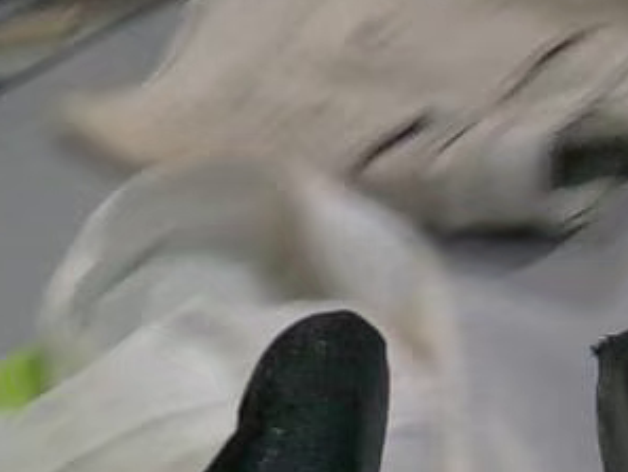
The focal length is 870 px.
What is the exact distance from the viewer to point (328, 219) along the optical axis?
0.890 feet

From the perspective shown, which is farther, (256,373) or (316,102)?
(316,102)

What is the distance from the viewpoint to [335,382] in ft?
0.264

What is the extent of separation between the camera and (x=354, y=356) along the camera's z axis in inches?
3.43

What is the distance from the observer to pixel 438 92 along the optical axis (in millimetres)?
504

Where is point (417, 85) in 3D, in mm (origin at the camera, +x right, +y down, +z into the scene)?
(63, -90, 518)

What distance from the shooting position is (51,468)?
0.581ft

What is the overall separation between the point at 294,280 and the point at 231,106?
30.5cm

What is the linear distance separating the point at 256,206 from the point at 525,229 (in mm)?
149

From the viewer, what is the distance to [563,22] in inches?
20.30

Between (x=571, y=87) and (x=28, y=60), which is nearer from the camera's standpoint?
(x=571, y=87)

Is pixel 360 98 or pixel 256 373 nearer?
pixel 256 373

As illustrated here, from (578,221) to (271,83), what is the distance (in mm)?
269

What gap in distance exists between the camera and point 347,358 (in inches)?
3.38

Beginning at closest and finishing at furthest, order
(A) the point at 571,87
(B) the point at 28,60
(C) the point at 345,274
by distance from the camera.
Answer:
(C) the point at 345,274 → (A) the point at 571,87 → (B) the point at 28,60

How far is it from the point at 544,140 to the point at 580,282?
62 mm

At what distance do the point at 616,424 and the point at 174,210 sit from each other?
22.7 cm

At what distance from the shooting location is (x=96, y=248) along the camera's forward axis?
0.959 feet

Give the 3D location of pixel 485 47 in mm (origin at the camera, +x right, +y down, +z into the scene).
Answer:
(105, -114, 520)

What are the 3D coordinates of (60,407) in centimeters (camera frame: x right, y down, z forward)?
(-5.3, 3.7, 18.6)

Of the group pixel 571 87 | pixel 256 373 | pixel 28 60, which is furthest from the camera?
pixel 28 60

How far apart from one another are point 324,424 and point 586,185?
344 mm

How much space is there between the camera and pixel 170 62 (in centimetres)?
69.2
